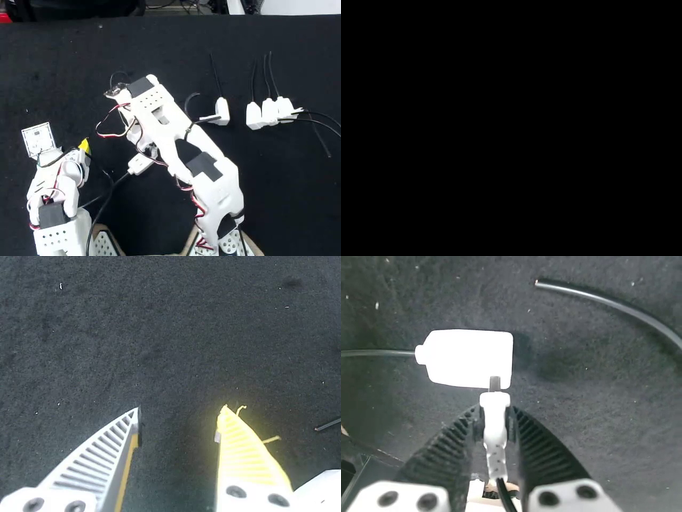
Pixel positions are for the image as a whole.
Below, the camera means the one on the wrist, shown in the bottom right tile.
Need to know how long the white outlet socket at <469, 357> is before moving on.
=> 5.3 cm
I'd like to know the width of the white outlet socket at <469, 357>.
=> 3.2 cm
Give the depth of the small white two-prong plug at <495, 426> relative to the camera.
=> 12.4 cm
